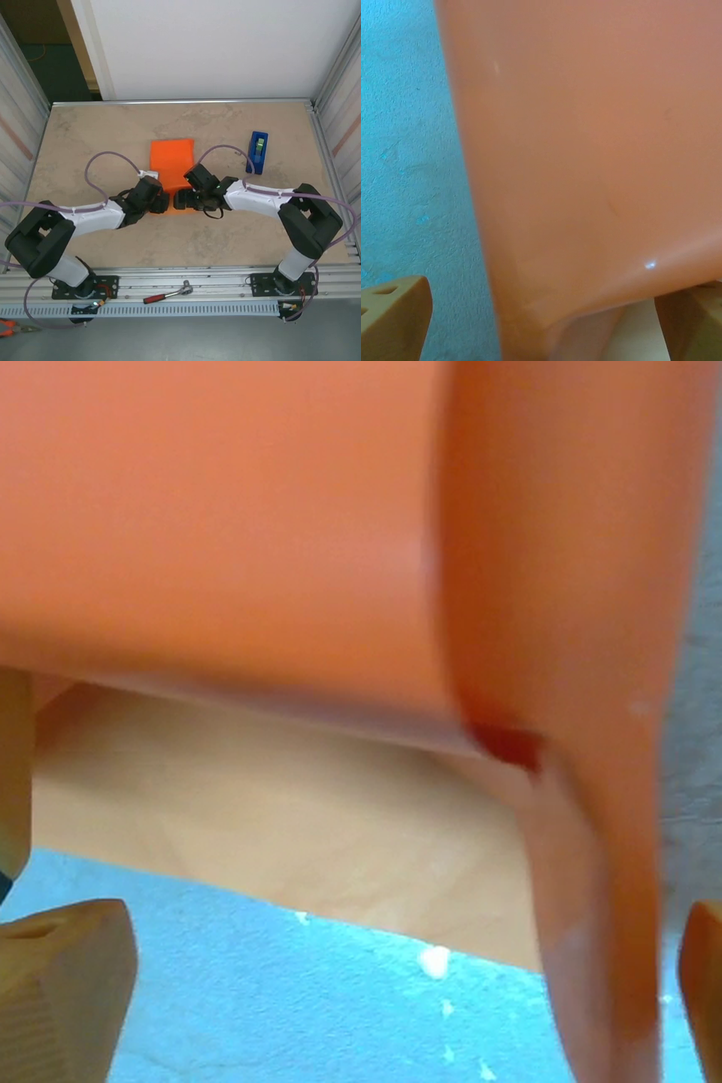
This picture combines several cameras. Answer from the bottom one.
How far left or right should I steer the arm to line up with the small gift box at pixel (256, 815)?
Left 1.3 inches.
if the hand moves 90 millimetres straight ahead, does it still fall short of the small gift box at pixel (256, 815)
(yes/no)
No.
